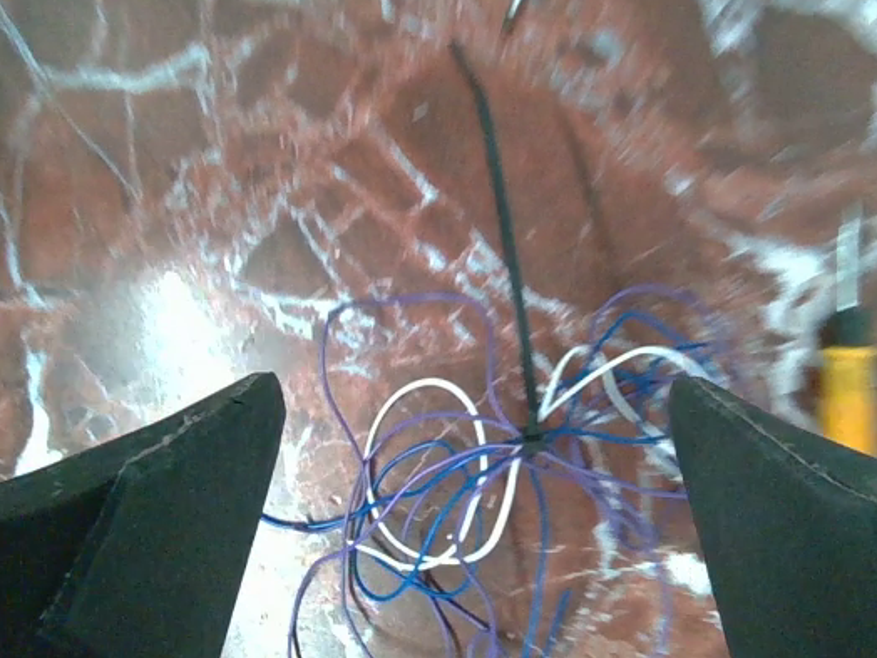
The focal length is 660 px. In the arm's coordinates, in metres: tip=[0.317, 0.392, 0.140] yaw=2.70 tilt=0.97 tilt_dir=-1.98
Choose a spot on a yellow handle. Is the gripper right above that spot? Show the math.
Yellow handle: pixel (847, 392)
Spot straight below the gripper: (482, 376)
Gap right in the image ≈ 0.148 m
Gap up in the image ≈ -0.007 m
Image right, in the arm's axes = (cos(yaw), sin(yaw)) = (cos(2.70), sin(2.70)) = (-0.904, 0.427)
Image up, in the arm's axes = (-sin(yaw), cos(yaw)) = (-0.427, -0.904)
Move = gap right × image right + gap up × image up = 0.148 × (-0.904, 0.427) + (-0.007) × (-0.427, -0.904) = (-0.131, 0.070) m
New position = tip + move = (0.317, 0.392) + (-0.131, 0.070) = (0.186, 0.462) m
Length of the move = √((-0.131)² + 0.070²) = 0.149 m
Lined up (within 0.02 m)? 0.149 ≥ 0.02, so no
